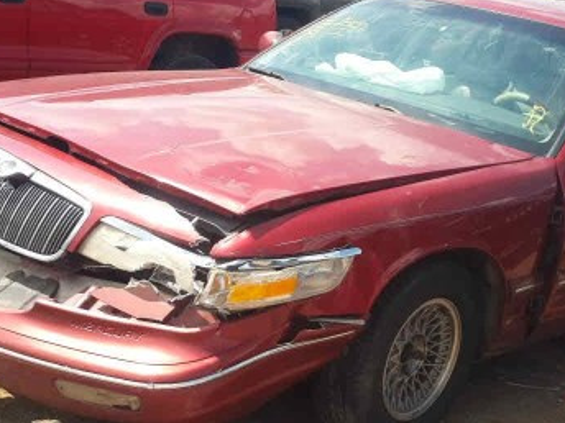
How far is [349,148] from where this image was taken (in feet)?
11.8

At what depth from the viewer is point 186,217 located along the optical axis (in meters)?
3.09

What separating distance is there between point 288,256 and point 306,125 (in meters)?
0.92

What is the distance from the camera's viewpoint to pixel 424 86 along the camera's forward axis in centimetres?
440

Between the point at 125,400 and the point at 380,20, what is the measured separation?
259 cm

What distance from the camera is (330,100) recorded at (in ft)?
14.2

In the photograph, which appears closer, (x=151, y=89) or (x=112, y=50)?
(x=151, y=89)

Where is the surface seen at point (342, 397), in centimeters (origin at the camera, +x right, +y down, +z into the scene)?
(20, 63, 342)

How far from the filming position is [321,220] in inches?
123

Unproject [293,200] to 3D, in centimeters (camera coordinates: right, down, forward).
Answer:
(3, -3, 310)

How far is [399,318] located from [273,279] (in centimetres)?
61

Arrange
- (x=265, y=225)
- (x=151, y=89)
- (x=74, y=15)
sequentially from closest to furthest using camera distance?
(x=265, y=225)
(x=151, y=89)
(x=74, y=15)

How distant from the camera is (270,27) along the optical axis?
7.99 meters

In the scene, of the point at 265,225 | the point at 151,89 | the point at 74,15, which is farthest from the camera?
the point at 74,15

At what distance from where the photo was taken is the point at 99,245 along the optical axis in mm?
3178

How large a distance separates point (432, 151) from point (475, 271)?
479 millimetres

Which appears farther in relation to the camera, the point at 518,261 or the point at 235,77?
the point at 235,77

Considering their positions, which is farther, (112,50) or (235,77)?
(112,50)

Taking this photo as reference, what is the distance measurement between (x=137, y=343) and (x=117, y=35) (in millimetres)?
4425

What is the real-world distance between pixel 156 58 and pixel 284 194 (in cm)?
454

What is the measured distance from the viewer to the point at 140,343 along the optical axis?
9.71 ft

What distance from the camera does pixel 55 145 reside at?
3.51 metres

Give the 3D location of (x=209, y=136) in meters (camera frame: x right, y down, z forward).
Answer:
(-0.25, -0.25, 3.52)
